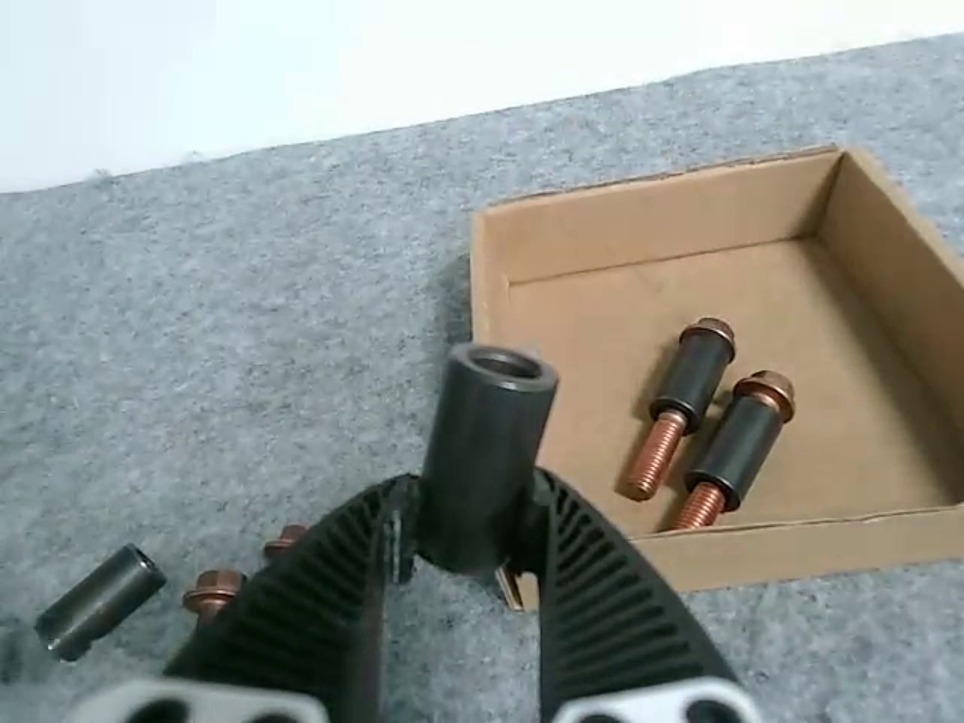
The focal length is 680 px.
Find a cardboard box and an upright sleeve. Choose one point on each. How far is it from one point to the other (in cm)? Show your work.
Cardboard box: pixel (663, 211), depth ≈ 28.6 cm
Upright sleeve: pixel (485, 454), depth ≈ 11.3 cm
Offset in the image plane ≈ 10.6 cm
Depth offset = 28.6 − 11.3 = 17.3 cm
Straight-line distance = √(offset in the image plane² + depth offset²) = √(10.6² + 17.3²) = 20.3 cm
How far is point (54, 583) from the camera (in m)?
0.24
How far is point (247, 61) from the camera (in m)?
0.41
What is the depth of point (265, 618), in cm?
8.3
